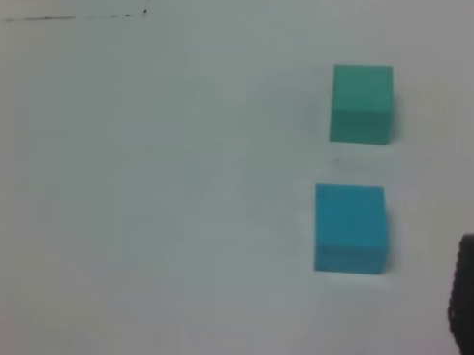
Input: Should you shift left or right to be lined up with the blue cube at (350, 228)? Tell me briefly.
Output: Looks like right.
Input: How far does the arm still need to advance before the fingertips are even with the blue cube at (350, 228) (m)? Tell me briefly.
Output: Still 0.197 meters.
